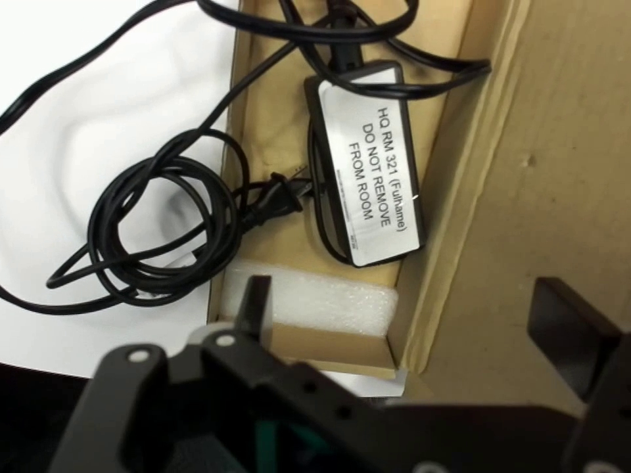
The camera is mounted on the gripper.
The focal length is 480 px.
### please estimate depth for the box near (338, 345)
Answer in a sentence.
The range from the camera to the box near (338, 345) is 13.0 in.

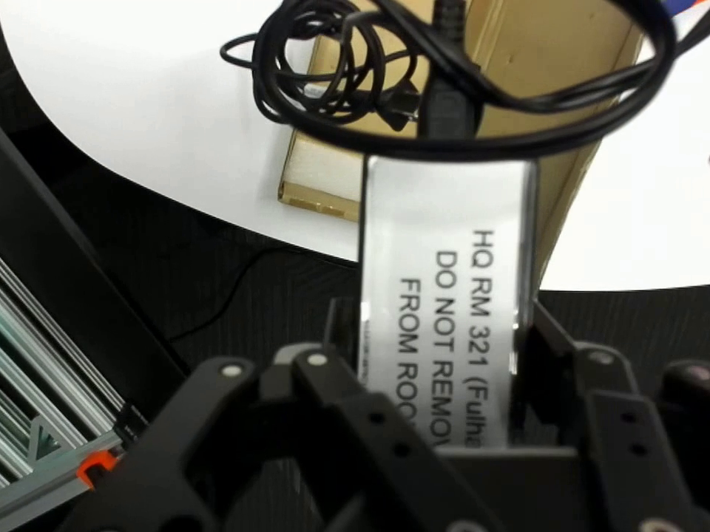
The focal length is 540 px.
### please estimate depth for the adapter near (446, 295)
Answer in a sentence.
The range from the camera to the adapter near (446, 295) is 5.6 in.

